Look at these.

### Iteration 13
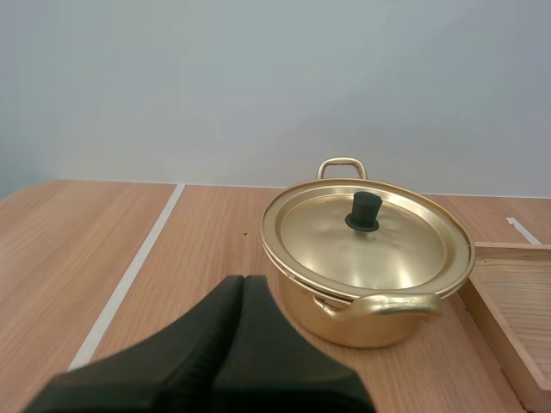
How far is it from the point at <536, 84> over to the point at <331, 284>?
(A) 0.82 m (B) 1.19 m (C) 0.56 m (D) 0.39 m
(D) 0.39 m

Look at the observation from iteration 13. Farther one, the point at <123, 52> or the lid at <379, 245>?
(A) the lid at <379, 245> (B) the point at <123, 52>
(B) the point at <123, 52>


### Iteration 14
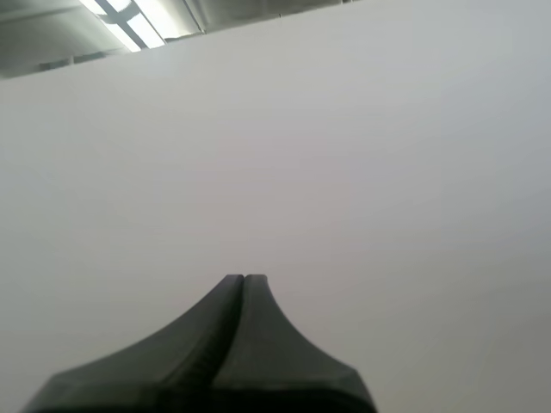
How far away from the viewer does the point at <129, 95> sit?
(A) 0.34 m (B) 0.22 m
(A) 0.34 m

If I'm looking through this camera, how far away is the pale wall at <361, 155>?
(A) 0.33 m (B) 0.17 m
(A) 0.33 m

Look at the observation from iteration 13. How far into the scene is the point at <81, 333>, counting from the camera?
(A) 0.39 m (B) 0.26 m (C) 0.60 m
(B) 0.26 m

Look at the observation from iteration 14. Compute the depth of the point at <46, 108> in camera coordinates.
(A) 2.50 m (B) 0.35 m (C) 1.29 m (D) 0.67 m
(B) 0.35 m


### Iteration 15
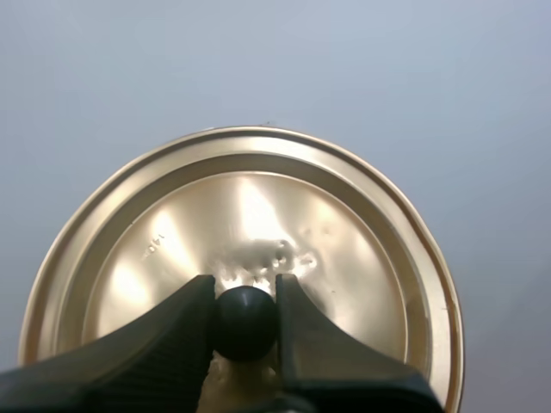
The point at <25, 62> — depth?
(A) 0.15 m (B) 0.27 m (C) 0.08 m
(B) 0.27 m

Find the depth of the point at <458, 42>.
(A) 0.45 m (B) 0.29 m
(B) 0.29 m

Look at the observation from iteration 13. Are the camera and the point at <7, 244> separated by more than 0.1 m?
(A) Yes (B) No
(A) Yes

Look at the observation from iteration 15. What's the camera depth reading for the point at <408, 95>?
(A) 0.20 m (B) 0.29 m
(B) 0.29 m


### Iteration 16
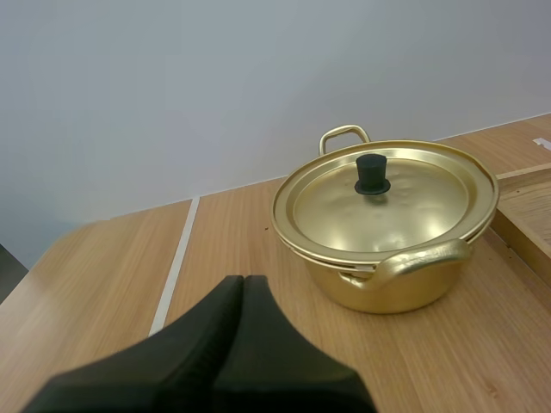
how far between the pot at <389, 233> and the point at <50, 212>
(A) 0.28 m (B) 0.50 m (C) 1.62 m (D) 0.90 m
(B) 0.50 m

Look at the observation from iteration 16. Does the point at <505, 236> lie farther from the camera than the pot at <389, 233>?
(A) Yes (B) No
(A) Yes

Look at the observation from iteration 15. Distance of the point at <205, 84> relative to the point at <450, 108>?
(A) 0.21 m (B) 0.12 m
(A) 0.21 m


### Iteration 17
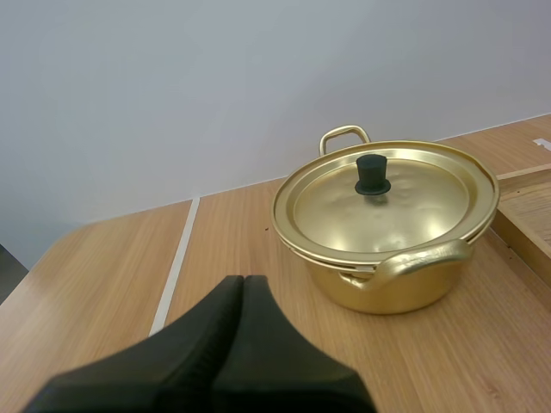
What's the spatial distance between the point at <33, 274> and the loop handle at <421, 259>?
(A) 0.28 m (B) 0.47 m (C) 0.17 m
(B) 0.47 m

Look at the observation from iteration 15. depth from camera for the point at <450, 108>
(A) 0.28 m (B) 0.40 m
(A) 0.28 m

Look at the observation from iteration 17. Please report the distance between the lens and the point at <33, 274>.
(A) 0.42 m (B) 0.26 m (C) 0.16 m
(A) 0.42 m

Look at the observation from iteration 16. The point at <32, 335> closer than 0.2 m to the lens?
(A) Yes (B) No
(B) No

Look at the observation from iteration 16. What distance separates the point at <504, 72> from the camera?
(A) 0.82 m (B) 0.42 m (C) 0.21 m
(B) 0.42 m

